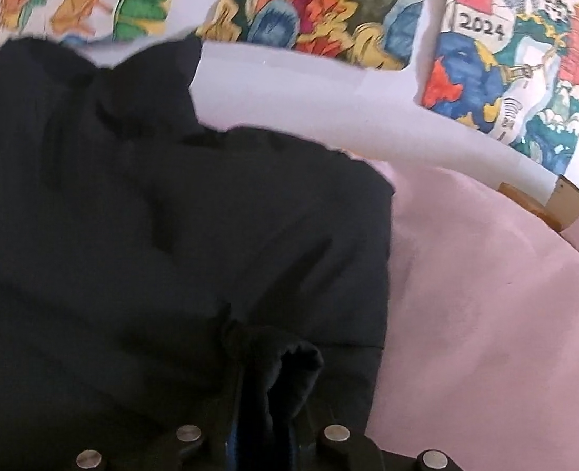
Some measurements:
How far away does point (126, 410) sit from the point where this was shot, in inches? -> Depth: 3.7 in.
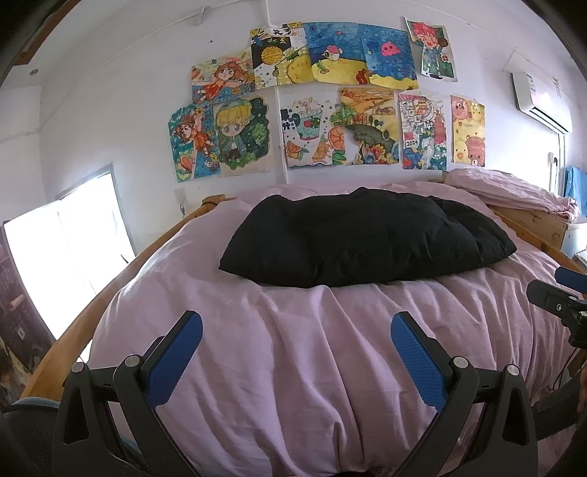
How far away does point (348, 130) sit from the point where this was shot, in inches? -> Depth: 33.6 in.
